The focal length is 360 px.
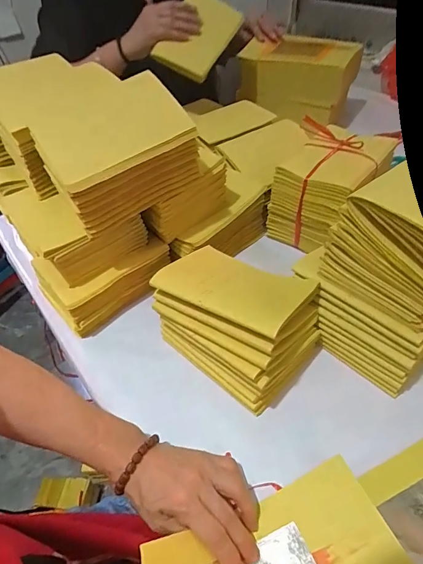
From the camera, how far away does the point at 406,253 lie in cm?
32.5

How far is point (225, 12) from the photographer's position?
68.0 cm

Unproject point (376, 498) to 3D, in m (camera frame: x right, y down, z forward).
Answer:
(0.154, 0.202, 0.336)

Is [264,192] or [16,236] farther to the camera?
[16,236]

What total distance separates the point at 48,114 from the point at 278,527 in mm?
678

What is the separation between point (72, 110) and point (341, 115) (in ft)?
2.030

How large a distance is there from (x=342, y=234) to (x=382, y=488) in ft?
0.812

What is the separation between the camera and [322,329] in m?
0.438

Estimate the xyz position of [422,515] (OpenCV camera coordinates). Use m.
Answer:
(0.193, 0.213, 0.329)

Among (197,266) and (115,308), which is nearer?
(197,266)

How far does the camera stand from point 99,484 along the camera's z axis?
3.772 feet

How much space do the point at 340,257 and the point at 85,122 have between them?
52.0 centimetres

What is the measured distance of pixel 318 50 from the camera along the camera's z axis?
2.578 ft

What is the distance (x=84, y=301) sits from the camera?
0.462 metres

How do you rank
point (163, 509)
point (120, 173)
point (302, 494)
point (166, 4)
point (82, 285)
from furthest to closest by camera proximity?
point (166, 4) > point (82, 285) > point (120, 173) > point (302, 494) > point (163, 509)

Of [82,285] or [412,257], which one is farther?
[82,285]

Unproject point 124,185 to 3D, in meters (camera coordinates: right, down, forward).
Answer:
(-0.098, -0.108, 0.406)

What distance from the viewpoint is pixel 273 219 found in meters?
0.587

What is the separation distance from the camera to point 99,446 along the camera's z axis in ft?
1.086

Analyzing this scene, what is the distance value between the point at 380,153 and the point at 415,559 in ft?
1.573

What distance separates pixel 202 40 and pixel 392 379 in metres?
0.675

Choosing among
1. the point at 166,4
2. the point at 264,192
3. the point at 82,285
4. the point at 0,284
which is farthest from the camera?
the point at 0,284

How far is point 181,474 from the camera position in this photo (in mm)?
316
